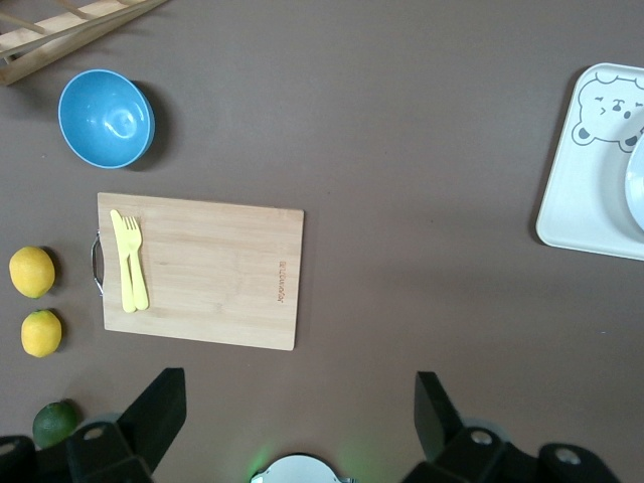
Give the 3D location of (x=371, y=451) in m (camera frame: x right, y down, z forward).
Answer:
(0.085, 0.376, 0.708)

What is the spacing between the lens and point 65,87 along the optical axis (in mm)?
539

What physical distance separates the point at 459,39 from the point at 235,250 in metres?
0.454

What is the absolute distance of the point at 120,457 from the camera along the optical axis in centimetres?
9.1

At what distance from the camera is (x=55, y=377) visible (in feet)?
2.323

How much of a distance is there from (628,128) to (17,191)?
0.951 meters

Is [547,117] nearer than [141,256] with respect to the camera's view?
Yes

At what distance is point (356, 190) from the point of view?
0.605 m

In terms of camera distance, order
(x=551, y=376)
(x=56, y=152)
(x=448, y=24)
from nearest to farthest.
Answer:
1. (x=448, y=24)
2. (x=56, y=152)
3. (x=551, y=376)

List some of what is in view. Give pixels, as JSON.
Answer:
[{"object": "plate", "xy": [635, 185]}]

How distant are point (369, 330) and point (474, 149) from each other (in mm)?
331

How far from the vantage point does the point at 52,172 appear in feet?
2.041

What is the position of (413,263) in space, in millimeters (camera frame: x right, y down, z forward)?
(141, 28, 626)

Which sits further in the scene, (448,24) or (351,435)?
(351,435)

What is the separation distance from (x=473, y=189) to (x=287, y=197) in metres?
0.287

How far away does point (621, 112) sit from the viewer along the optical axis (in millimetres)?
559

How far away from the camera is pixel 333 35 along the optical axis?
0.557 metres

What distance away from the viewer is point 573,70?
55.2 centimetres
